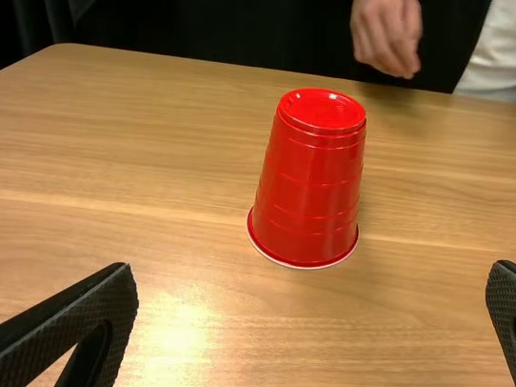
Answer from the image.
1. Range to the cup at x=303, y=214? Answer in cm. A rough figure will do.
26
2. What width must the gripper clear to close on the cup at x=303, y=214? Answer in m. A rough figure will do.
0.07
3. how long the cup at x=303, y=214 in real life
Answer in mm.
132
